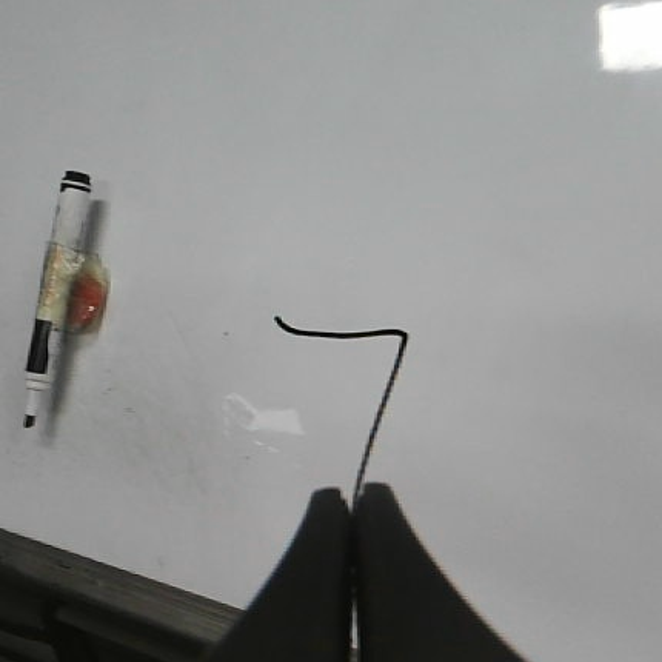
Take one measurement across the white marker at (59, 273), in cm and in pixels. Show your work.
True size ≈ 13.6 cm
Edges: (27, 427), (81, 173)
Size in the image = √((81 − 27)² + (427 − 173)²) = 260 px
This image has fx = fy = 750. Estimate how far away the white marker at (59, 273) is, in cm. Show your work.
Depth = focal length × true size / size in the image = 750 × 13.6 / 260 = 39.2 cm
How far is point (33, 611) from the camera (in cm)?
54.9
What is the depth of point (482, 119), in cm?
32.4
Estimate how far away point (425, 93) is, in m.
0.34
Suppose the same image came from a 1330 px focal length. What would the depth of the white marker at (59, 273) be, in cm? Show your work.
Depth = focal length × true size / size in the image = 1330 × 13.6 / 260 = 69.6 cm
